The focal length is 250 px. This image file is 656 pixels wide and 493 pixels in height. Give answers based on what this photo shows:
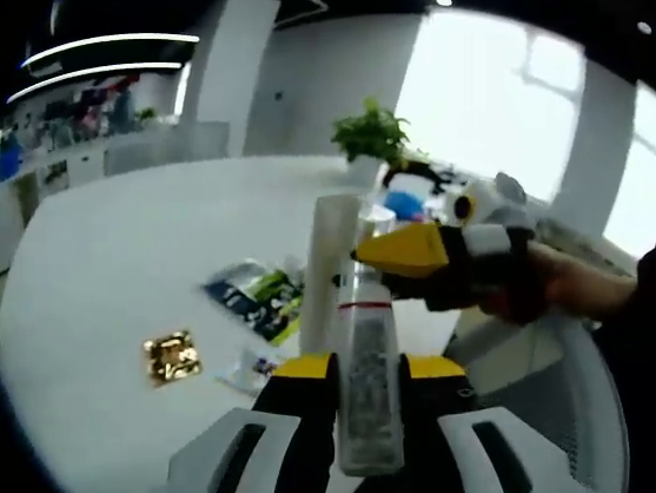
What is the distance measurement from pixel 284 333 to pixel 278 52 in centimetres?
357.7

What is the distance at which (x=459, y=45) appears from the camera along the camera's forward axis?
1520 millimetres

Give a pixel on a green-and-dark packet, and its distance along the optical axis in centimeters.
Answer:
(259, 295), 33.4 centimeters

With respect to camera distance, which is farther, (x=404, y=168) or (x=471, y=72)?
(x=471, y=72)

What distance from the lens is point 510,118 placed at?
1515mm

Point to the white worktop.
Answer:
[136, 251]

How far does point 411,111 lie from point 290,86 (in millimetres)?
1573

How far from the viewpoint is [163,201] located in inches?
22.04

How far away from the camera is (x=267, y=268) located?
1.290ft

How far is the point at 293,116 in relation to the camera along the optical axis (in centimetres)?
273.0

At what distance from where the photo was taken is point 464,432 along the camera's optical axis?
46 mm

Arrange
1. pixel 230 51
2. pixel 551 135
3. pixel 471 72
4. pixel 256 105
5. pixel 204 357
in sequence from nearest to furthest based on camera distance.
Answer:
pixel 204 357 → pixel 551 135 → pixel 471 72 → pixel 230 51 → pixel 256 105

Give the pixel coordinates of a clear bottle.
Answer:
(366,381)

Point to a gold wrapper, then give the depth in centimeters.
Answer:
(171, 357), 21.5 centimeters

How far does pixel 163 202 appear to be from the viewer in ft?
1.808

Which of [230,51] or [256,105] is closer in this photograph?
[230,51]

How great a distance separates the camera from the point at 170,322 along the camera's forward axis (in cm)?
25.7

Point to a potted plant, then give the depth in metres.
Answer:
[368,139], 0.940 metres

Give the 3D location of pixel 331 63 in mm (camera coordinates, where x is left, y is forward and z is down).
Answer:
(32, 2275, -2058)

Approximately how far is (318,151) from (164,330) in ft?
9.002

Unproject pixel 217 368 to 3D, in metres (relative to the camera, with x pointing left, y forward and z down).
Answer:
(0.120, 0.223, 0.126)

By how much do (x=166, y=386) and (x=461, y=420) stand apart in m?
0.260
